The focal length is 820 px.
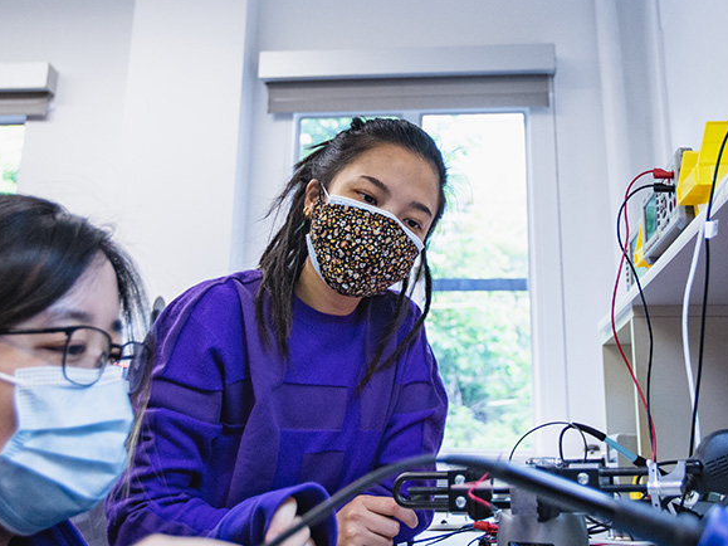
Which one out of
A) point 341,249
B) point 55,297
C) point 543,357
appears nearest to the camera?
point 55,297

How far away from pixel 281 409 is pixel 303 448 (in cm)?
6

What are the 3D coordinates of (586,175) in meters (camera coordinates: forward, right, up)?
(2.65, 0.73, 0.32)

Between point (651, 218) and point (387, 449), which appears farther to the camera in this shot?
point (651, 218)

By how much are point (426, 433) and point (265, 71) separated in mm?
1798

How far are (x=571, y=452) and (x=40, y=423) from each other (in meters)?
1.99

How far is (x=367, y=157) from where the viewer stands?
4.30 ft

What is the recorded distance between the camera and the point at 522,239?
8.86 feet

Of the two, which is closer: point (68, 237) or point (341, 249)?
point (68, 237)

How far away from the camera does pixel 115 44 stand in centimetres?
295

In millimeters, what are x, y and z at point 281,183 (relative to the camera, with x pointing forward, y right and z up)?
(2776, -279, 307)

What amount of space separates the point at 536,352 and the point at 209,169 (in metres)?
1.20

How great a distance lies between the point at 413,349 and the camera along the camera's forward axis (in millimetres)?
1343

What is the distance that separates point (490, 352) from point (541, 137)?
2.43 feet

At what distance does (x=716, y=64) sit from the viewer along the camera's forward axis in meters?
1.99

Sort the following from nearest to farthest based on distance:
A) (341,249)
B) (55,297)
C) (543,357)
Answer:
(55,297) → (341,249) → (543,357)

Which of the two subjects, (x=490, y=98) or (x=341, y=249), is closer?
(x=341, y=249)

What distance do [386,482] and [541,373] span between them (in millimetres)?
1489

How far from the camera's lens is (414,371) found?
1.32 meters

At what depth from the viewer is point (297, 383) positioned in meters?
1.19

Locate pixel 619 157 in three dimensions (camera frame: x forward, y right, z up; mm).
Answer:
(2521, 800, 361)

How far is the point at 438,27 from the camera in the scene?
281 centimetres

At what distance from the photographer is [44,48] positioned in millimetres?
2979
